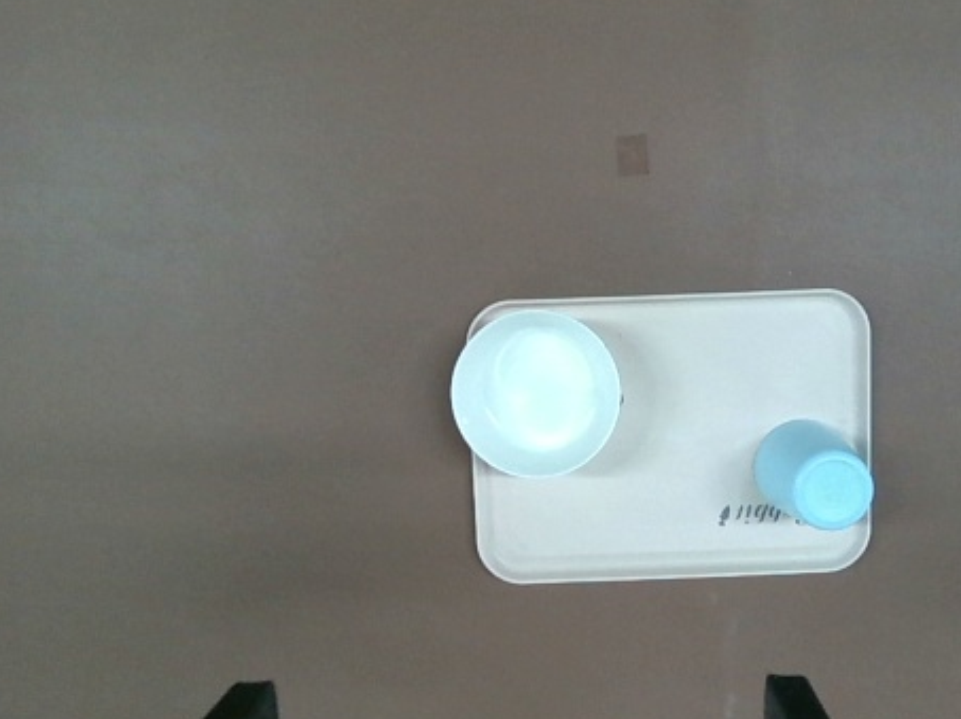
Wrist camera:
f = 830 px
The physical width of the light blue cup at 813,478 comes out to 2.6 inches.
